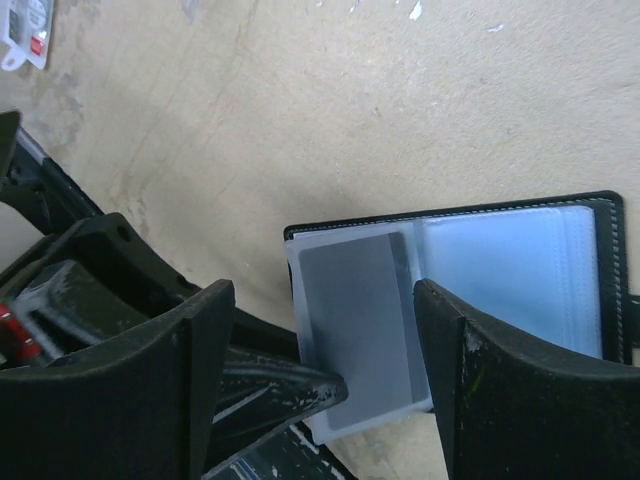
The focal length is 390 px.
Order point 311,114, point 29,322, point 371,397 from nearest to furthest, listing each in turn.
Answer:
point 29,322
point 371,397
point 311,114

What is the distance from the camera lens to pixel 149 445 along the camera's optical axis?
8.0 cm

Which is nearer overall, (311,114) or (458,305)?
(458,305)

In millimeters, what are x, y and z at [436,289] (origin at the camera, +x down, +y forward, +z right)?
(14, 129, 36)

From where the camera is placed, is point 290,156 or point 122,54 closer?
point 290,156

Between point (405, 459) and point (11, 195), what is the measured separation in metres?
0.36

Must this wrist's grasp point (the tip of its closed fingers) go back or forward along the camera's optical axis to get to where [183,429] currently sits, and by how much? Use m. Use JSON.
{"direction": "back", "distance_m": 0.052}

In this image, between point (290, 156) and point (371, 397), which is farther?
point (290, 156)

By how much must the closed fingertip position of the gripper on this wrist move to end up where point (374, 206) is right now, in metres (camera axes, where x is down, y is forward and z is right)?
(-0.036, 0.053, 0.026)

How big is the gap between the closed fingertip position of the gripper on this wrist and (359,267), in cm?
4.2

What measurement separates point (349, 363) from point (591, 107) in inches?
5.83

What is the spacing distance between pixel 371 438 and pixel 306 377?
9.3 centimetres

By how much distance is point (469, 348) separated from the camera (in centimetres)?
9.4

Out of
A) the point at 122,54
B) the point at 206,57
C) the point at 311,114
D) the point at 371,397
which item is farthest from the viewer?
the point at 122,54

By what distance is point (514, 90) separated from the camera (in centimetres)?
16.2

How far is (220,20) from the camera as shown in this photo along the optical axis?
235mm

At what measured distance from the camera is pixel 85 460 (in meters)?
0.06

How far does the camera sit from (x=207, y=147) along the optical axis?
257 mm

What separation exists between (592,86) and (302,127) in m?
0.14

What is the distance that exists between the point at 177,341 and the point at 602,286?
0.15 m

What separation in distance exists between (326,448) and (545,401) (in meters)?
0.21

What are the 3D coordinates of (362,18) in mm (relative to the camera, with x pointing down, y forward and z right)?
(-111, 191, 17)

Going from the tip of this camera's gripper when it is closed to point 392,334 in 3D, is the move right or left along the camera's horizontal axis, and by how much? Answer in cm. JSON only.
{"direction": "right", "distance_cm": 3.3}

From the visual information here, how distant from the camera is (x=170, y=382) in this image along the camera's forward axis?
0.09 metres

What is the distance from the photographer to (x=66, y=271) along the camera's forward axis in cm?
12.3

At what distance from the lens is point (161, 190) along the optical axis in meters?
0.29

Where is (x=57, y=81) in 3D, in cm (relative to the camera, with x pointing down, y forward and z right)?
(-14.2, 33.7, -23.4)
